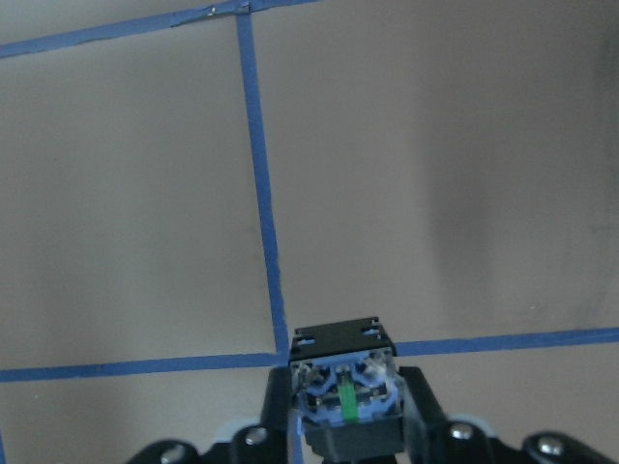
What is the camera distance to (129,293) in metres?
0.327

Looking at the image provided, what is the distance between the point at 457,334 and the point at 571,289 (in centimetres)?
7.6

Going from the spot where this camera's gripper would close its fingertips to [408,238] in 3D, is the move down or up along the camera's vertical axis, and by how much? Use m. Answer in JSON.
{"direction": "up", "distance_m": 0.055}

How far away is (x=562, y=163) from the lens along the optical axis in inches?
11.01

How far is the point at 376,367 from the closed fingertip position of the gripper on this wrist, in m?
0.025

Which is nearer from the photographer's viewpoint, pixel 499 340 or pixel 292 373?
pixel 292 373

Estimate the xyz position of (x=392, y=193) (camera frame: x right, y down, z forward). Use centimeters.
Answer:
(5.4, -2.6, 29.5)

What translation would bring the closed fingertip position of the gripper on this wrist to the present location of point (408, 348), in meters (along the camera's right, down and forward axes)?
(0.054, 0.020, 0.142)

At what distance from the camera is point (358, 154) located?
0.296 metres

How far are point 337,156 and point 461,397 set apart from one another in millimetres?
182

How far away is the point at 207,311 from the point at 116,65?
0.605 feet

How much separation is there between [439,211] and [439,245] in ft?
0.073

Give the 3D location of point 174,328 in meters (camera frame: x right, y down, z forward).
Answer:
(-0.098, 0.068, 0.325)

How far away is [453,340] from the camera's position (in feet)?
0.979

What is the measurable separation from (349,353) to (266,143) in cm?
19.3

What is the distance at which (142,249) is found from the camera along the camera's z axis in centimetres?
32.3

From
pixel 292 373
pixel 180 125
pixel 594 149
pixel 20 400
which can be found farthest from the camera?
pixel 20 400

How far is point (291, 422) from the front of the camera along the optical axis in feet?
0.433

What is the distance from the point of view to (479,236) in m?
0.290

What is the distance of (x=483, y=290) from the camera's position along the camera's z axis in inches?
11.53

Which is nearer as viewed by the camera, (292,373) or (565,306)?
(292,373)

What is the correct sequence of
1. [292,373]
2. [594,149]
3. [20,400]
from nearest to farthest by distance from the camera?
[292,373] → [594,149] → [20,400]

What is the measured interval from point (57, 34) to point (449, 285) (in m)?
0.323

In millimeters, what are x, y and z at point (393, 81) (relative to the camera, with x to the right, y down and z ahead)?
(53, -98, 289)

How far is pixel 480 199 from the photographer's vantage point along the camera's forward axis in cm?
28.8

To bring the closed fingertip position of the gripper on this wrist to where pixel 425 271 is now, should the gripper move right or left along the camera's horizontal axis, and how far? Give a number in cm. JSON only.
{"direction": "right", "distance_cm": 6.3}

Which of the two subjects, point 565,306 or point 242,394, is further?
point 242,394
